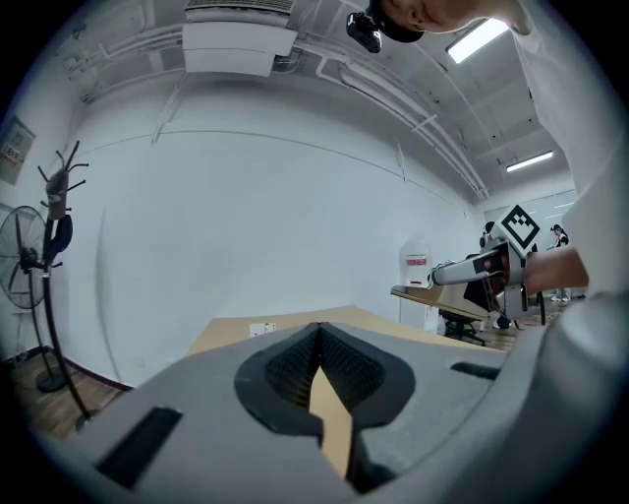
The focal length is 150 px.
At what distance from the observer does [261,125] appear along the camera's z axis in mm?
1000

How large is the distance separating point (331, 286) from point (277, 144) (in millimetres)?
1211

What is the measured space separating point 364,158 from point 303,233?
42.49 inches

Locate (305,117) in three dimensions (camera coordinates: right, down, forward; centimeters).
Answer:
(-9.9, -128.7, 116.8)

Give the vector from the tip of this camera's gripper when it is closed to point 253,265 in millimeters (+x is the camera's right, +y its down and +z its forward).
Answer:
(-402, 47, 788)

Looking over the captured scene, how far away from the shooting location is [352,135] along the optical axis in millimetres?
1364

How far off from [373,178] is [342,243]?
81.7 centimetres

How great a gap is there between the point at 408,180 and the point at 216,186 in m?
2.087

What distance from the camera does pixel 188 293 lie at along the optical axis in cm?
72.7

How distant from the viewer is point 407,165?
5.572 feet

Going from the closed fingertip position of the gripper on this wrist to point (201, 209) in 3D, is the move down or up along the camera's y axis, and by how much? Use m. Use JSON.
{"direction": "up", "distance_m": 0.312}

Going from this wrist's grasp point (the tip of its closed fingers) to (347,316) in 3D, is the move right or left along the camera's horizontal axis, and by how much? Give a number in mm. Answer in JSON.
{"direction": "right", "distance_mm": 196}

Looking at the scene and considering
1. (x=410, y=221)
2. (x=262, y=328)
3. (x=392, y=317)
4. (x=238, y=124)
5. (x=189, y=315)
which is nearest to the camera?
(x=262, y=328)

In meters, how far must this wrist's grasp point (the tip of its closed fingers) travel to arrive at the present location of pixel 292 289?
0.909

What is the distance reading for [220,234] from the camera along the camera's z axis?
2.750 ft

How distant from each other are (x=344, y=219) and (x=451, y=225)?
2379 millimetres

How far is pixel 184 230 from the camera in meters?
0.750

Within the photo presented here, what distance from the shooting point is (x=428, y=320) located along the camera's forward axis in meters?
1.158

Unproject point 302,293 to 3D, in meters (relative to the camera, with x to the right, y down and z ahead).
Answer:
(-0.091, 0.306, 0.999)

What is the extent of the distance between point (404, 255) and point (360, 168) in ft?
3.200

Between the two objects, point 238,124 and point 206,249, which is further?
point 238,124

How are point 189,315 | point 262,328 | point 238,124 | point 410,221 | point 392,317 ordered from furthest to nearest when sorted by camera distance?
point 410,221 > point 392,317 > point 238,124 > point 189,315 > point 262,328

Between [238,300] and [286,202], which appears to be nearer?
[238,300]

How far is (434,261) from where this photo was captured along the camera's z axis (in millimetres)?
1710

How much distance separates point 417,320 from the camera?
1.195 m

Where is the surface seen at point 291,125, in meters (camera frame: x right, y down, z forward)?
(-0.216, -1.118, 1.103)

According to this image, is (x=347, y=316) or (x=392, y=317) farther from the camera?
(x=392, y=317)
